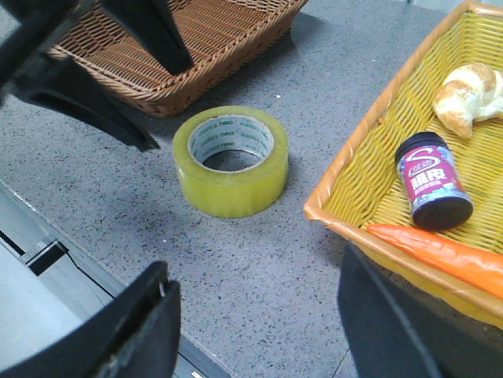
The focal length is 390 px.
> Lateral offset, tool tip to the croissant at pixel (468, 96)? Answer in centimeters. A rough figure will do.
From here, 22 cm right.
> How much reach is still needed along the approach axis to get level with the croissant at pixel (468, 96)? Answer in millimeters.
312 mm or so.
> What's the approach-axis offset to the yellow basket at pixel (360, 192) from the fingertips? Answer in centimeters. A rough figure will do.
22 cm in the pointing direction.
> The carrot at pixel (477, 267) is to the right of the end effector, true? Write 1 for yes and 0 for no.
1
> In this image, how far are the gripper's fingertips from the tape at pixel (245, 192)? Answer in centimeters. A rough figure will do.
Approximately 23 cm.
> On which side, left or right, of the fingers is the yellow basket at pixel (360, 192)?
I'd say right.
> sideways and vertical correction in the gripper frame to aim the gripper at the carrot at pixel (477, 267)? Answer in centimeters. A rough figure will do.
Aligning the claw with the carrot at pixel (477, 267) in the tool frame takes 16 cm right and 9 cm down.
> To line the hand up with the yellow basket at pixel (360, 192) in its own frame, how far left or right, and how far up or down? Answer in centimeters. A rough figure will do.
Move the gripper 9 cm right and 6 cm down.
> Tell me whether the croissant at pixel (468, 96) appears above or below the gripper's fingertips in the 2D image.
The croissant at pixel (468, 96) appears above the gripper's fingertips in the 2D image.
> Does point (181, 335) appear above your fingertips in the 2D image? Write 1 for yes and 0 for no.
0.
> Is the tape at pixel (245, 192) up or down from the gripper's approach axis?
In the tool frame, the vertical direction toward the tape at pixel (245, 192) is down.
